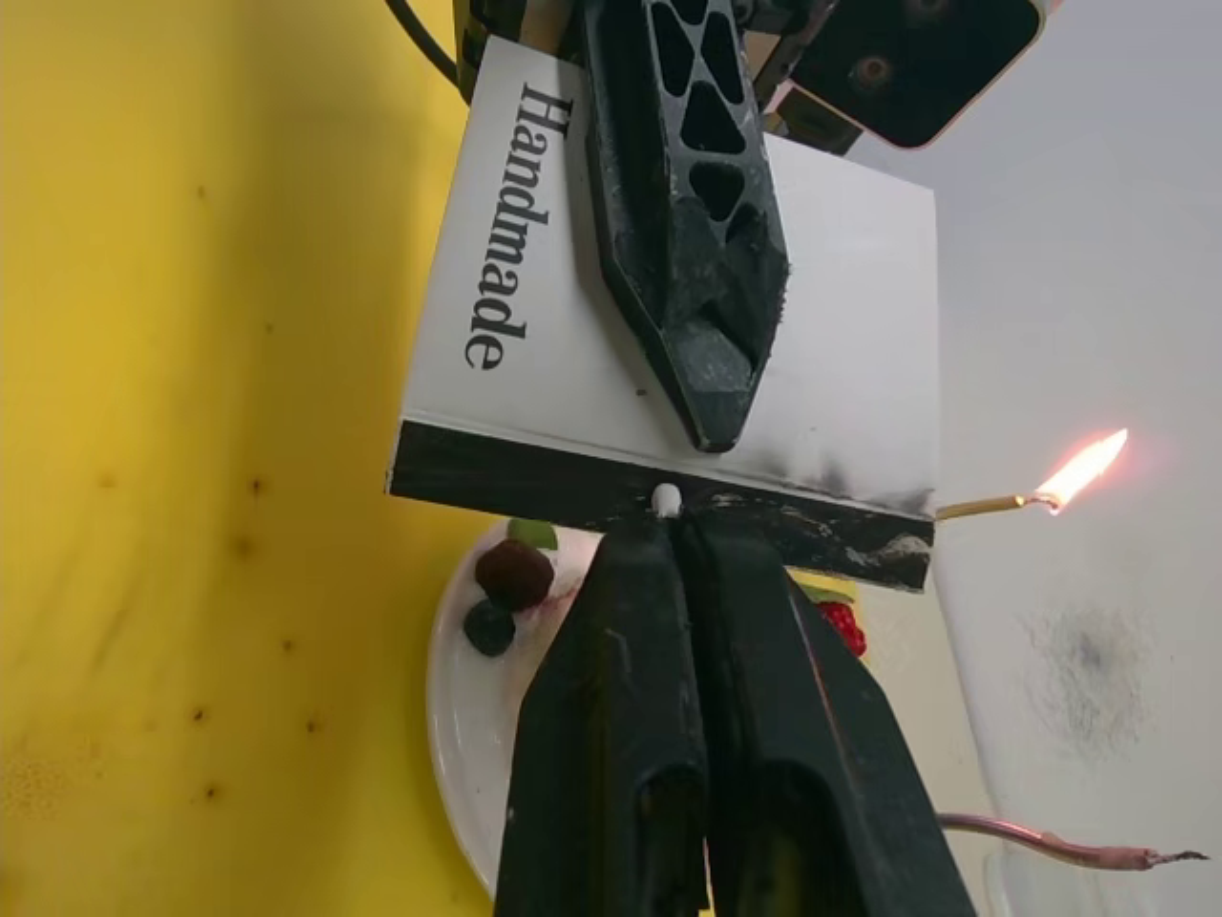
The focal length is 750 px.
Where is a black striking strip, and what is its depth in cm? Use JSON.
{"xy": [443, 467], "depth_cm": 9.8}
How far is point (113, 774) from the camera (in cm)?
13.2
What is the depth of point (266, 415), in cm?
18.1
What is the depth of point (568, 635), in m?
0.076
